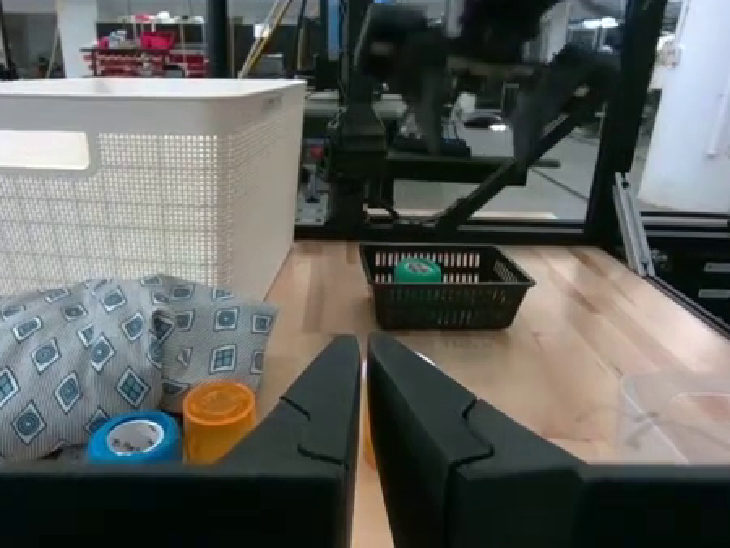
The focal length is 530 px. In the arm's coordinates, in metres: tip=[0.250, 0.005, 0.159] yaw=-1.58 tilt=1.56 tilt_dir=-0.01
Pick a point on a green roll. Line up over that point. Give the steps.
Green roll: at (417, 268)
Going straight down, the gripper lands: below the image
Offset right in the image ≈ 0.090 m
Offset up in the image ≈ 0.392 m
Image right, in the arm's axes = (cos(yaw), sin(yaw)) = (cos(-1.58), sin(-1.58)) = (-0.009, -1.000)
Image up, in the arm's axes = (-sin(yaw), cos(yaw)) = (1.000, -0.009)
Move = offset right · image right + offset up · image up = 0.090 · (-0.009, -1.000) + 0.392 · (1.000, -0.009) = (0.391, -0.094) m
Goal = tip + move = (0.250, 0.005) + (0.391, -0.094) = (0.641, -0.089) m
Distance to move = √(0.391² + (-0.094)²) = 0.402 m
Lined up before the move (within 0.02 m)? 0.402 ≥ 0.02, so no
